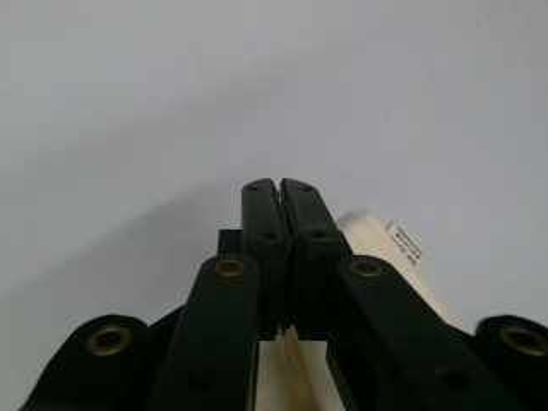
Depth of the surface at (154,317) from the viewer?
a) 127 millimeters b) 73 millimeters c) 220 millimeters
a)
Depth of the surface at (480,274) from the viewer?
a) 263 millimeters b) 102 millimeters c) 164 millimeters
c)
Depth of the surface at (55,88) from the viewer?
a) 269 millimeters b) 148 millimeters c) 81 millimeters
b)
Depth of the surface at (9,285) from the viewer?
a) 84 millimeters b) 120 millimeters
b)
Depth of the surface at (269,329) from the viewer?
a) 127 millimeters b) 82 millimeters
b)
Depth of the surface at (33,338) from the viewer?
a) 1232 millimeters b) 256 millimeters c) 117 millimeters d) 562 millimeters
c)
